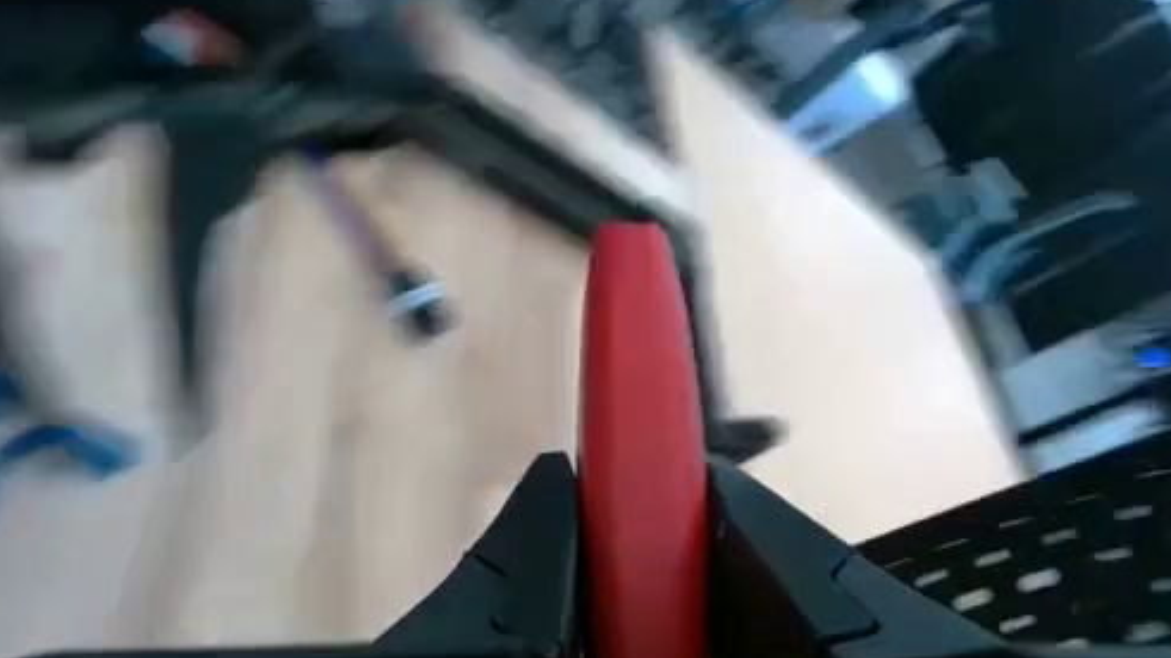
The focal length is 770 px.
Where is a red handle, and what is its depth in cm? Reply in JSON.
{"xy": [642, 418], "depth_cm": 9.4}
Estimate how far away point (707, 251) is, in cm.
75.7
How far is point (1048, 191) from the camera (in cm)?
322.9
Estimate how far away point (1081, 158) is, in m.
3.179
